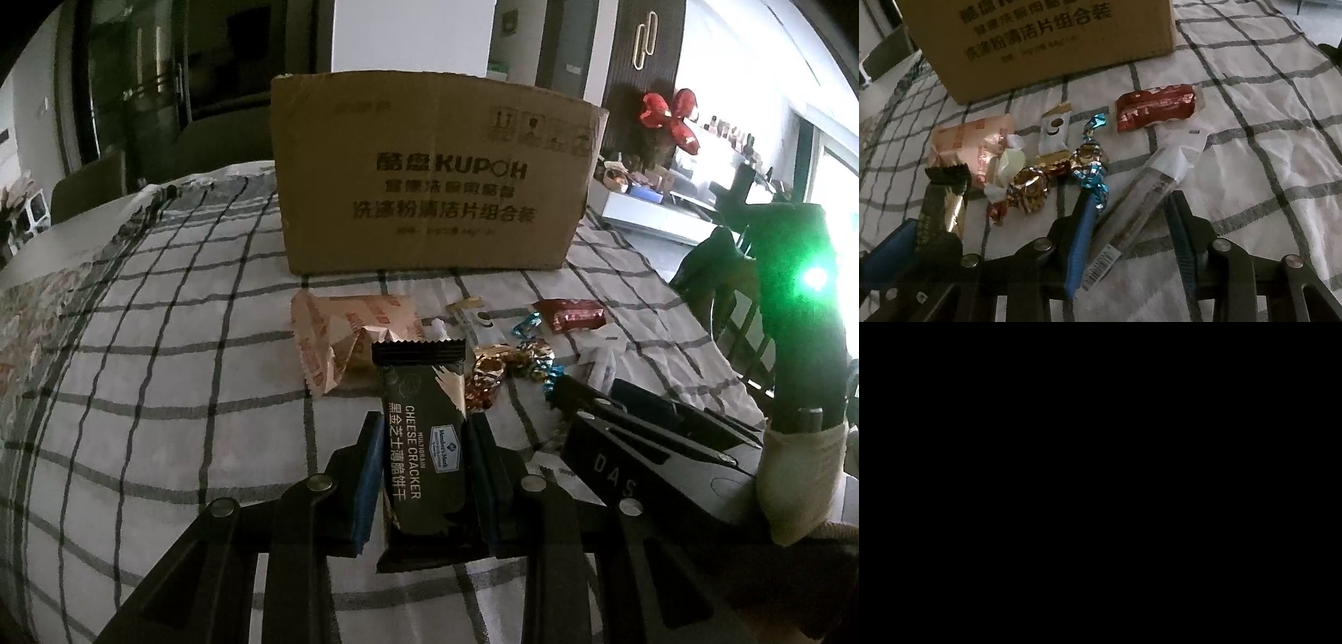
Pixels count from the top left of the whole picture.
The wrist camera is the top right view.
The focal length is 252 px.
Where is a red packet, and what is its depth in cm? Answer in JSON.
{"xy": [1156, 108], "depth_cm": 15.4}
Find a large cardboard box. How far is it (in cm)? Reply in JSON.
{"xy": [1046, 4], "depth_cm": 16.1}
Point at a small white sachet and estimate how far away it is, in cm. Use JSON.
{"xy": [1054, 131], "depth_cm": 16.3}
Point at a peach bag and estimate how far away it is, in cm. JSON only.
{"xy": [969, 143], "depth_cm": 14.8}
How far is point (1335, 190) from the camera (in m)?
0.105
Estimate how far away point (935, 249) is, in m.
0.077
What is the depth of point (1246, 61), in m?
0.190
